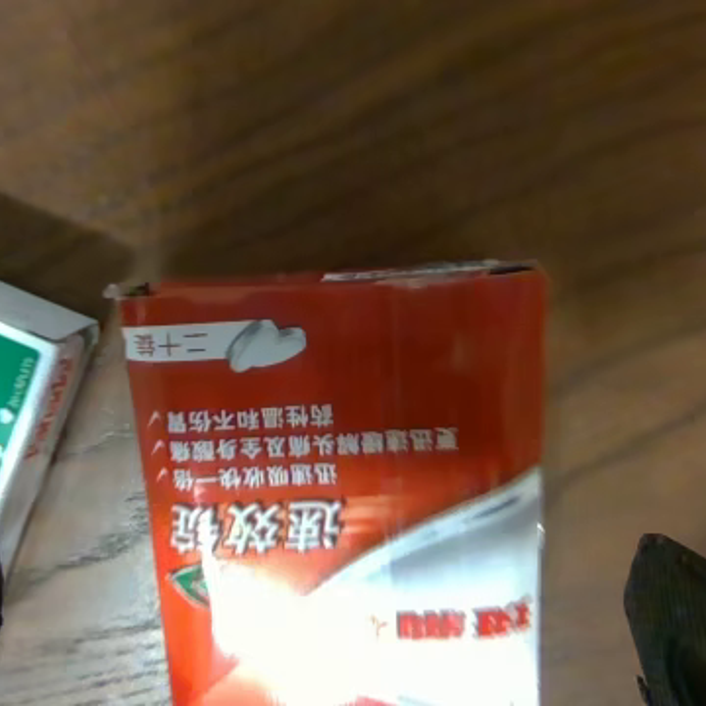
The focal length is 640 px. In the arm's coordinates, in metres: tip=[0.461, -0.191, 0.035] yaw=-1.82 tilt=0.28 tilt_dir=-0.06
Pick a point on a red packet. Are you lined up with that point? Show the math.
Red packet: at (338, 391)
Going straight down, the gripper lands at: (314, 550)
Error right in the picture: about 0.004 m
Error up in the picture: about 0.028 m
Picture right, in the arm's axes = (cos(yaw), sin(yaw)) = (cos(-1.82), sin(-1.82)) = (-0.247, -0.969)
Picture up, in the arm's axes = (-sin(yaw), cos(yaw)) = (0.969, -0.247)
Move = error right * picture right + error up * picture up = 0.004 * (-0.247, -0.969) + 0.028 * (0.969, -0.247) = (0.026, -0.011) m
Target = tip + move = (0.461, -0.191) + (0.026, -0.011) = (0.487, -0.202) m
Distance to move = sqrt(0.026^2 + (-0.011)^2) = 0.028 m
Lined up (within 0.02 m)? 0.028 >= 0.02, so no
